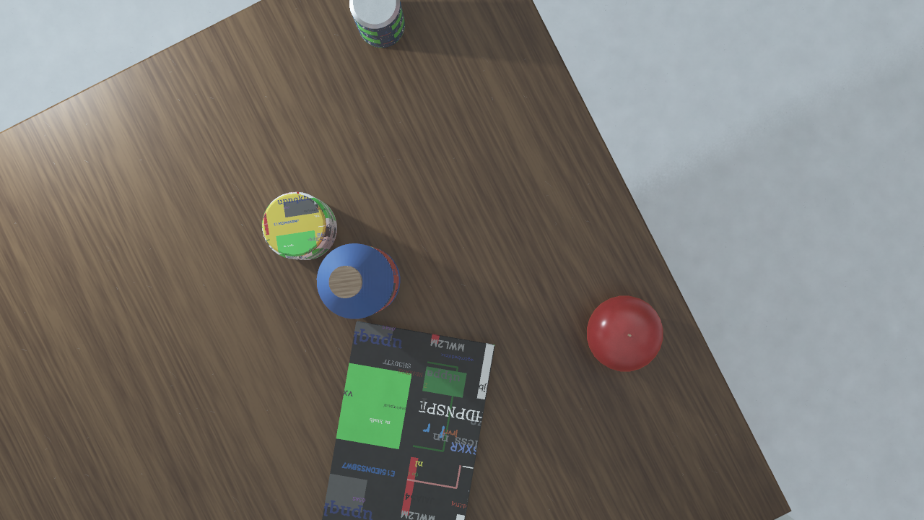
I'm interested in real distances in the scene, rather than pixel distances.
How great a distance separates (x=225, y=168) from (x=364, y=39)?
0.708 ft

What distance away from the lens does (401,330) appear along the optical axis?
158.4 centimetres

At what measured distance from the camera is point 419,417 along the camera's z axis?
158.3 cm

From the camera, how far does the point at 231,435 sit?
5.258ft

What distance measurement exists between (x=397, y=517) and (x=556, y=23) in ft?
3.622

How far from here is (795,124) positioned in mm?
2409

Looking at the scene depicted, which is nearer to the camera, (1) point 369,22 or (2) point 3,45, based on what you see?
(1) point 369,22

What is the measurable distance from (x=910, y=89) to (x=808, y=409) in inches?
22.54

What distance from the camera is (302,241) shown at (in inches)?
58.52

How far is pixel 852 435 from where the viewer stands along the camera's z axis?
7.887 ft

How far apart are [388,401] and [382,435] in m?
0.039

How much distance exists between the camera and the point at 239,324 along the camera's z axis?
1.604 meters

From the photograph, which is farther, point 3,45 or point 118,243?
point 3,45

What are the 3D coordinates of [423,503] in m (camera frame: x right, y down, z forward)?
(-0.043, 0.273, 1.582)

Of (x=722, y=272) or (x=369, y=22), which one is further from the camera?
(x=722, y=272)

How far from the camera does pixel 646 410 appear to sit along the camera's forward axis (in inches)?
63.10

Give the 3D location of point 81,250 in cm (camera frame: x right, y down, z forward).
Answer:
(-43.3, -1.1, 160.4)
